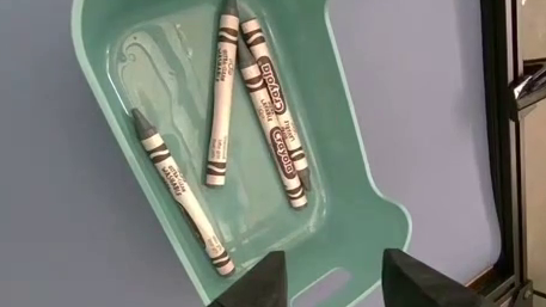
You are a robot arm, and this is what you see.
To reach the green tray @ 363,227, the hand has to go right.
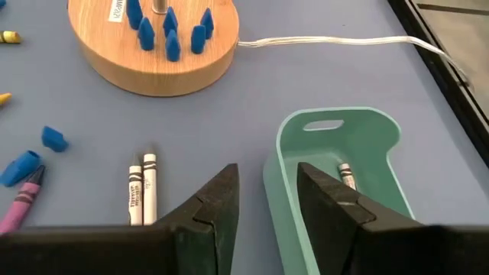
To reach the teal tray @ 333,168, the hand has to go right.
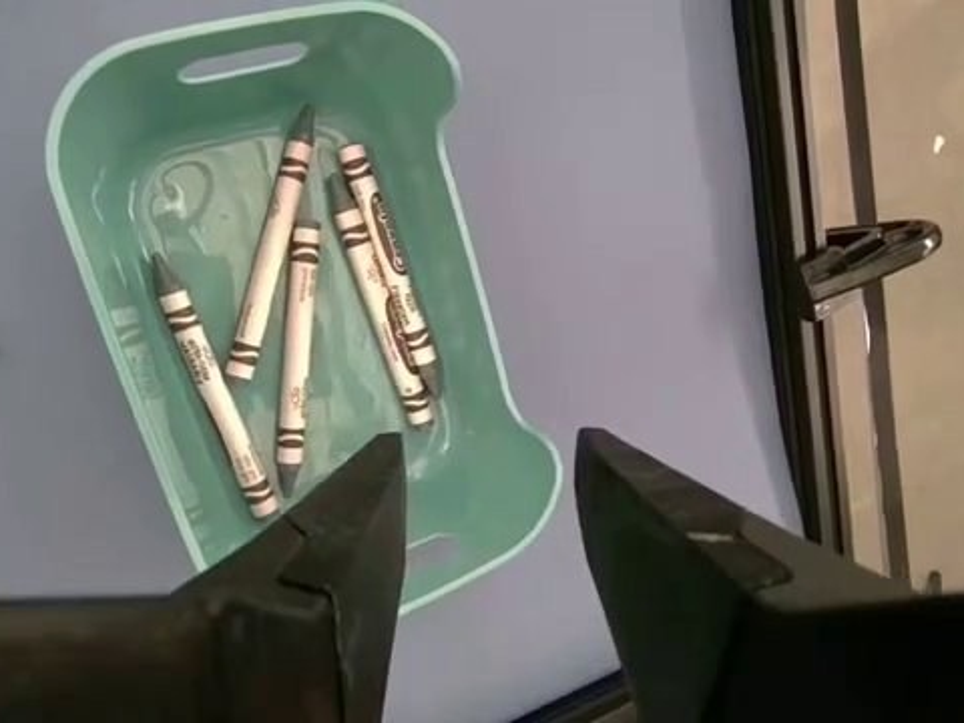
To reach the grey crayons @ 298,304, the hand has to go left.
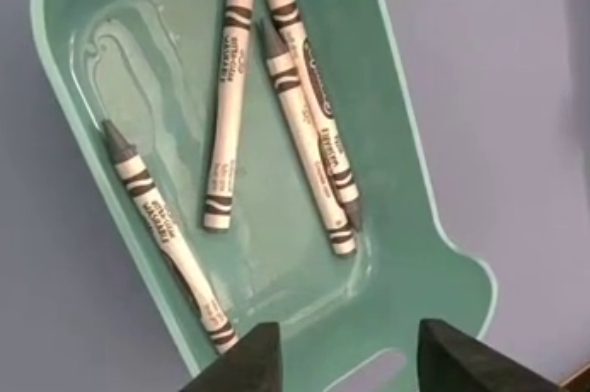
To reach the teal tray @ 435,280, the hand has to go right.
